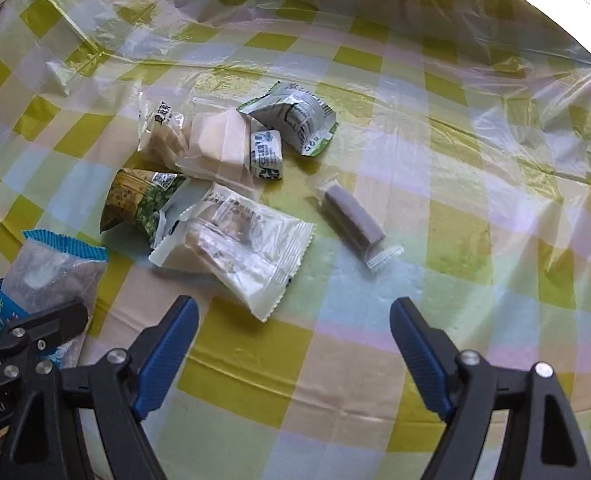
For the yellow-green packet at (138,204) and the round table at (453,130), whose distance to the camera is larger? the round table
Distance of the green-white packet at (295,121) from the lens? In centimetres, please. 18.4cm
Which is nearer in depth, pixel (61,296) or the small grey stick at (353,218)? pixel (61,296)
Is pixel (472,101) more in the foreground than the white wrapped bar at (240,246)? no
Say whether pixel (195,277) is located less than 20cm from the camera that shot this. yes
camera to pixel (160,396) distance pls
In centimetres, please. 7.6cm
